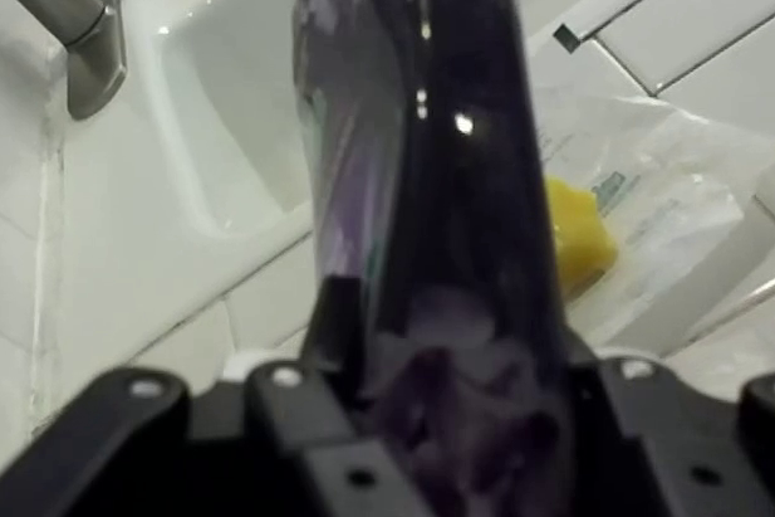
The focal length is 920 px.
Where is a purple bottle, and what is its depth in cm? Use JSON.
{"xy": [407, 24], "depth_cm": 15.1}
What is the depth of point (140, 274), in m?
0.578
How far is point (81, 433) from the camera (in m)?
0.112
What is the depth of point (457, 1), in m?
0.150
